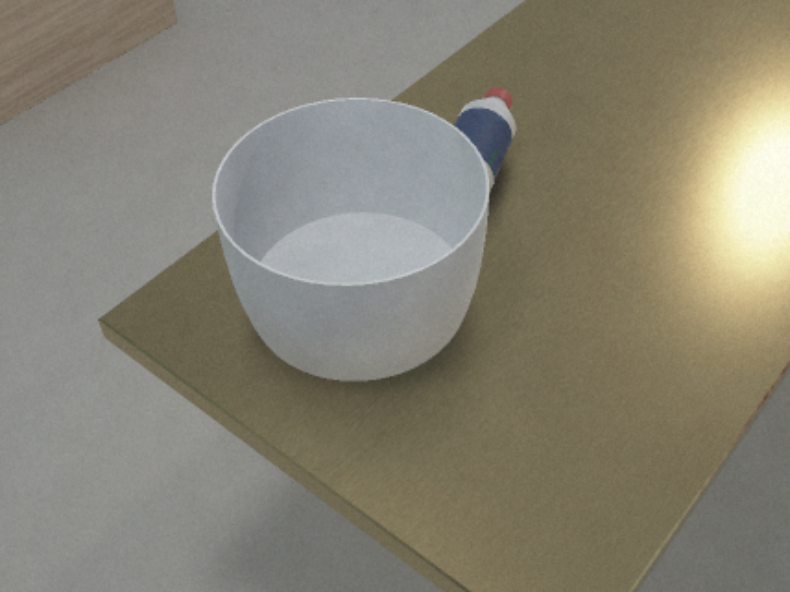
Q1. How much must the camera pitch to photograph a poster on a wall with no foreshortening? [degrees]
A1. 49

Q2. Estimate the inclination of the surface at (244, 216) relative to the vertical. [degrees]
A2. 5

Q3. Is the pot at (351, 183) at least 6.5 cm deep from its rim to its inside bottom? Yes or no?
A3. Yes

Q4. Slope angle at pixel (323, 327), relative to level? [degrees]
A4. 87

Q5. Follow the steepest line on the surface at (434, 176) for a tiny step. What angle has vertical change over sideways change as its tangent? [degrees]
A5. 86

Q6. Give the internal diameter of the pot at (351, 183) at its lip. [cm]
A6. 22.0

